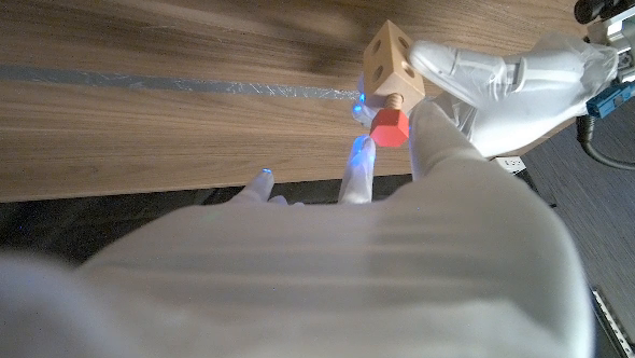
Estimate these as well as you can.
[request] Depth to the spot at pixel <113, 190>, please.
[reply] about 45.3cm
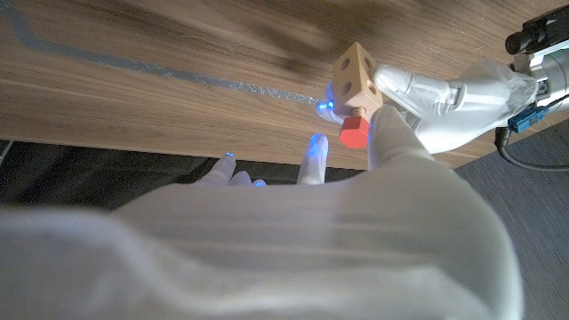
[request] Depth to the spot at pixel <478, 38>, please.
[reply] about 33.2cm
